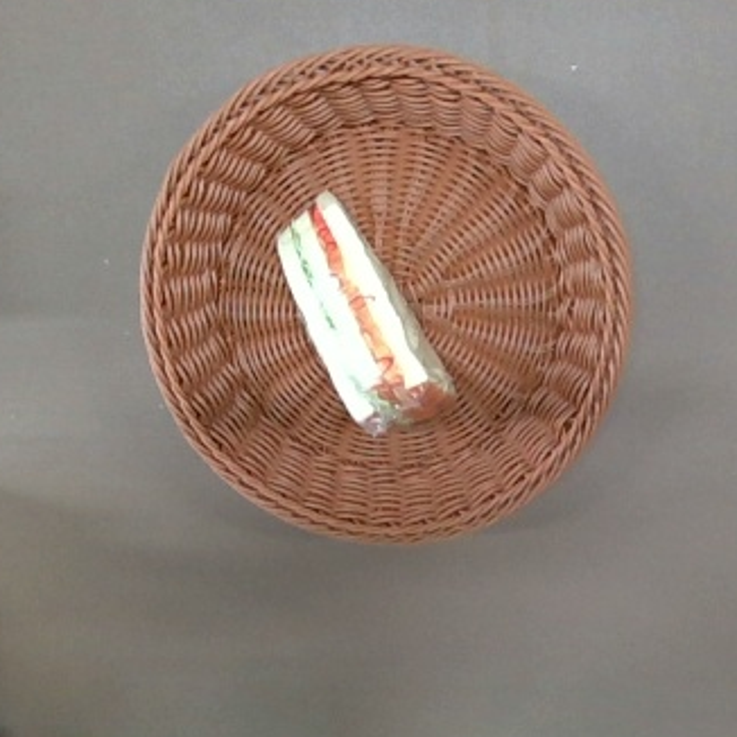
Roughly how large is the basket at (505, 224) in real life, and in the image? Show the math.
True size ~ 29.1 cm
Edges: (385, 46), (385, 541)
Size in the image = 541 - 46 = 495 px
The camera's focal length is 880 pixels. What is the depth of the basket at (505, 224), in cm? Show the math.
Depth = focal length * true size / size in the image = 880 * 29.1 / 495 = 51.7 cm
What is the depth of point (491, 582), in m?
0.635
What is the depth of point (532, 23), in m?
0.522
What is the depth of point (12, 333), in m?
0.584
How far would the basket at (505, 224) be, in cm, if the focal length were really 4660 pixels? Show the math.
Depth = focal length * true size / size in the image = 4660 * 29.1 / 495 = 274.0 cm
